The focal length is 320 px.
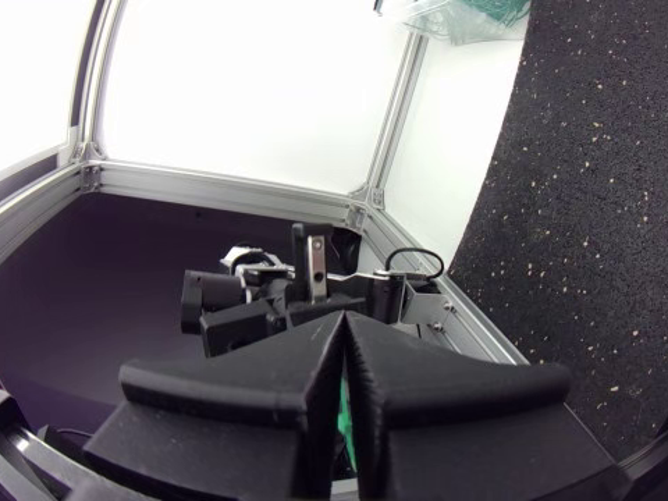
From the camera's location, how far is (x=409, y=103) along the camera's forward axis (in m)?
0.696

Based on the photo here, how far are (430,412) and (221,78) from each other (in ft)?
2.495

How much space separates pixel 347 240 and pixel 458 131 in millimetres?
480

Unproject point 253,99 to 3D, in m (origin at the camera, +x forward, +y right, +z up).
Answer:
(0.657, -0.189, 0.346)

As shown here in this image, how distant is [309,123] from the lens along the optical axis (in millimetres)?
714

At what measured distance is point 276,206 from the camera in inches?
29.48

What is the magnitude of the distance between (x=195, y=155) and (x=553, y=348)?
2.573ft

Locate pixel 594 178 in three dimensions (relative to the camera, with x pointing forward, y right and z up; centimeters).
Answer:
(25.3, 28.6, 7.5)

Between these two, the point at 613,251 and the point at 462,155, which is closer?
the point at 613,251

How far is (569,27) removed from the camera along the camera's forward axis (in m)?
0.252

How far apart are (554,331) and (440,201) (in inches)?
12.96

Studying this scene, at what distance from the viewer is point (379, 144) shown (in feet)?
2.487

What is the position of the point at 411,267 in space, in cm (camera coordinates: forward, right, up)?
(56.8, 14.1, -3.3)

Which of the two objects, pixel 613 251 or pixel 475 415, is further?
pixel 613 251

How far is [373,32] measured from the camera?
632 millimetres

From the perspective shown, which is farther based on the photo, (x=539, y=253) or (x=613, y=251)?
(x=539, y=253)

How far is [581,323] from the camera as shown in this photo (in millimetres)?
259

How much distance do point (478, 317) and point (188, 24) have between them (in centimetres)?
82.2

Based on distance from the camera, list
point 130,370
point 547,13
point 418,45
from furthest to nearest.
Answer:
point 418,45 → point 547,13 → point 130,370

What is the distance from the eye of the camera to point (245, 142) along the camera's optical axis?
2.301 feet

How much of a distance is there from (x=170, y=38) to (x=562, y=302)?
2.880 ft

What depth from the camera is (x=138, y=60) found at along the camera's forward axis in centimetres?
53.6

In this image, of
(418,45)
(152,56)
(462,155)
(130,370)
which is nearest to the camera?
(130,370)
